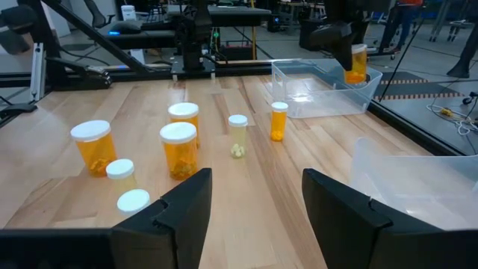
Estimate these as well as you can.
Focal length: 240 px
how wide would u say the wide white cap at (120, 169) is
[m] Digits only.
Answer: 0.028
